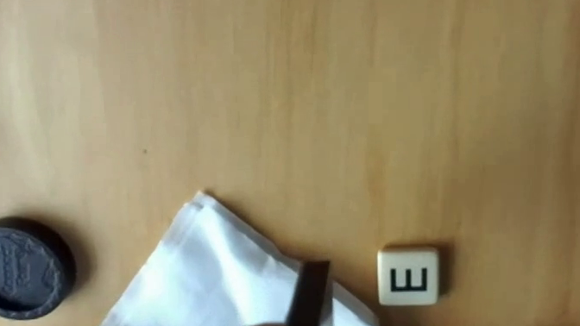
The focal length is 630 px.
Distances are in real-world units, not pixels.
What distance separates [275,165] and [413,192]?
0.04 metres

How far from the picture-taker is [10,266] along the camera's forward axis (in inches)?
8.01

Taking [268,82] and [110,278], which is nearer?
[268,82]

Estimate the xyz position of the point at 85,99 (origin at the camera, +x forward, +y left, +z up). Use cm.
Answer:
(18.9, 5.6, 1.7)

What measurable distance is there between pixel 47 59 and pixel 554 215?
0.15 meters

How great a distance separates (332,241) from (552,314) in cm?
7.4

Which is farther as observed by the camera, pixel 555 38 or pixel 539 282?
pixel 539 282

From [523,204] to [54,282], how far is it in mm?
142

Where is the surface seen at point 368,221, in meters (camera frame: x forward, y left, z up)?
(0.188, -0.024, -0.017)

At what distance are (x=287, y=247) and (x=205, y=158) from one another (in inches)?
1.42

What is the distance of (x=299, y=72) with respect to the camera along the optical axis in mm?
177

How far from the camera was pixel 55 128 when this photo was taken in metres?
0.19

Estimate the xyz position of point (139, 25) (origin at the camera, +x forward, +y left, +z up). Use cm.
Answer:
(18.0, 3.9, 3.6)

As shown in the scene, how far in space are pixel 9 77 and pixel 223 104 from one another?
59 millimetres

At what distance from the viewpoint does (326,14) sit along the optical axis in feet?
0.56

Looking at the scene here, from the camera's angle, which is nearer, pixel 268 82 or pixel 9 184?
pixel 268 82

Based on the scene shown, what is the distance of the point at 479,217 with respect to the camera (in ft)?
0.60

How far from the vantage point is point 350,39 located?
172 millimetres

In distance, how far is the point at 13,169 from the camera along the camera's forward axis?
0.20 meters

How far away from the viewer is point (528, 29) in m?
0.17

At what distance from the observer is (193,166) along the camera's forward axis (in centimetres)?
19.0
